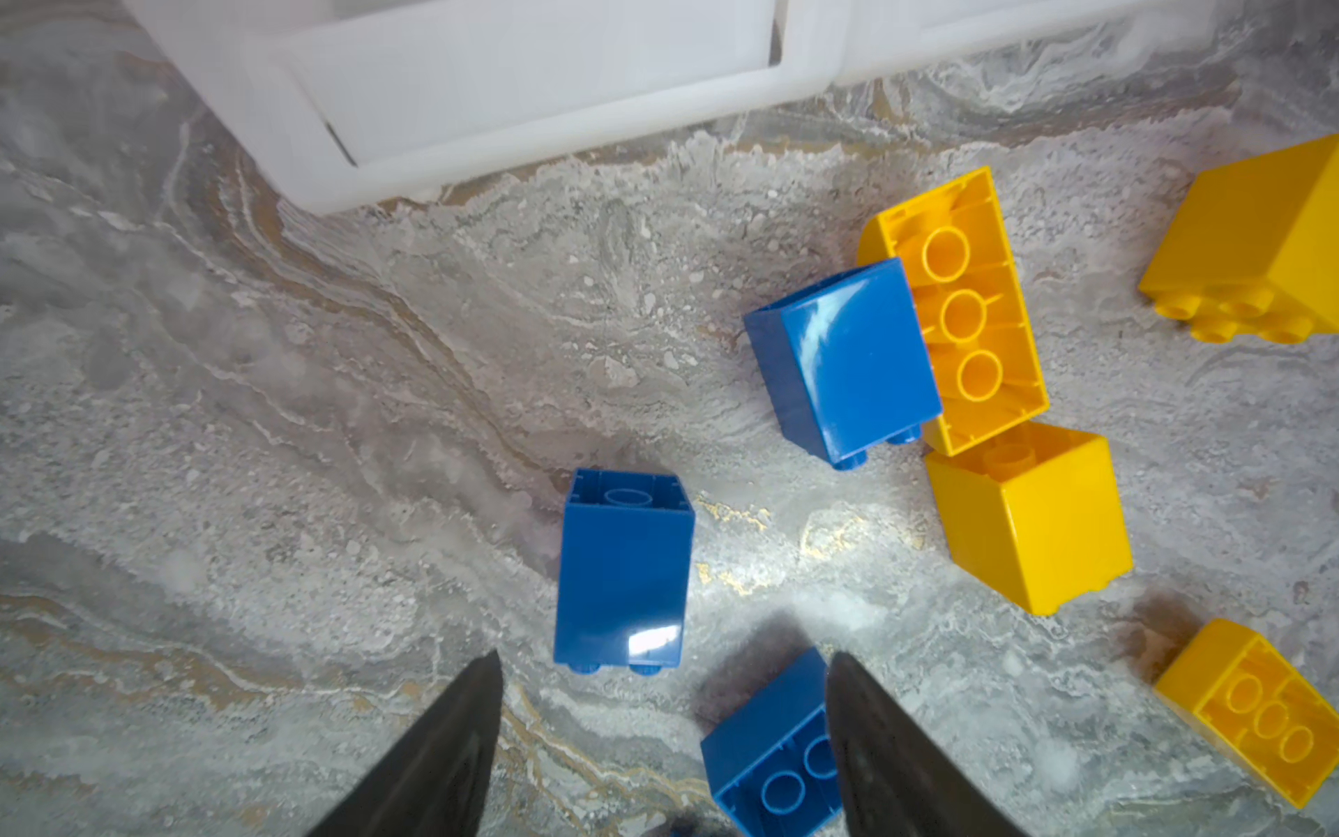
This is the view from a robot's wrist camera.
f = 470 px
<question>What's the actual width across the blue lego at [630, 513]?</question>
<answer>~32 mm.</answer>
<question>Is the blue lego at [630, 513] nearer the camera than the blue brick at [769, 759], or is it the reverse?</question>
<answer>The blue lego.</answer>
